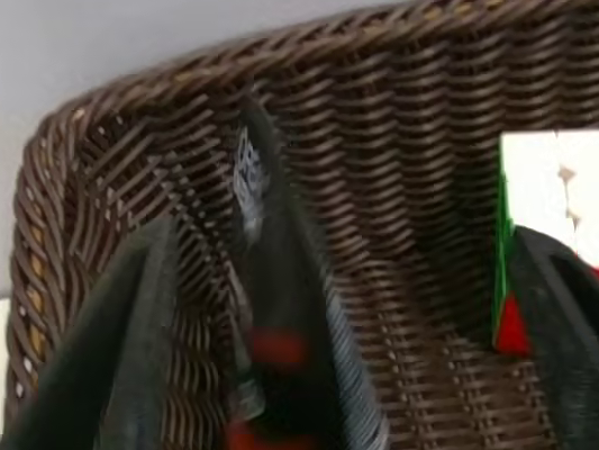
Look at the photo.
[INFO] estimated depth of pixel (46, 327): 18.8cm
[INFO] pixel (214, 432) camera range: 25.0cm
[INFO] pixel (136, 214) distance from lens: 24.8cm
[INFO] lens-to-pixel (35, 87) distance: 24.3cm
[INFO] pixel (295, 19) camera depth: 24.0cm
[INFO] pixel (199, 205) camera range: 26.4cm
